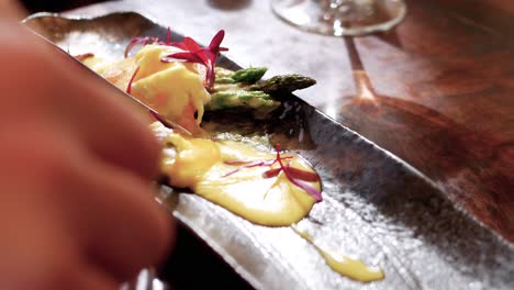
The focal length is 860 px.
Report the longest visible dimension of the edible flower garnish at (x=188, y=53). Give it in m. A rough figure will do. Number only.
0.05
